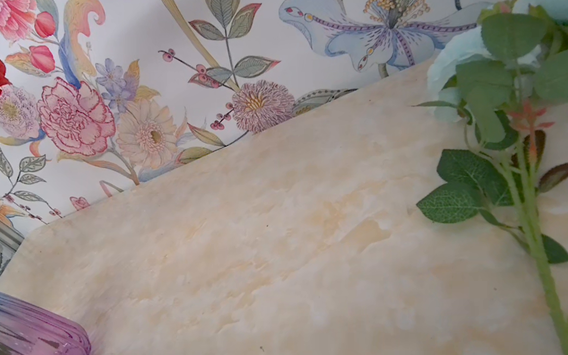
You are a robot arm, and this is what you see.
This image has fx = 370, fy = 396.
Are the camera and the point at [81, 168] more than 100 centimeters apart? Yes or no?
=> No.
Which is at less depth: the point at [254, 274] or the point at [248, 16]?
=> point at [254, 274]
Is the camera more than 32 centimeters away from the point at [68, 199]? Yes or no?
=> Yes.
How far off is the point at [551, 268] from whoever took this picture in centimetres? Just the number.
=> 25.4
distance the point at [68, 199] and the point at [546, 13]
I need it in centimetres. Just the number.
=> 74.2
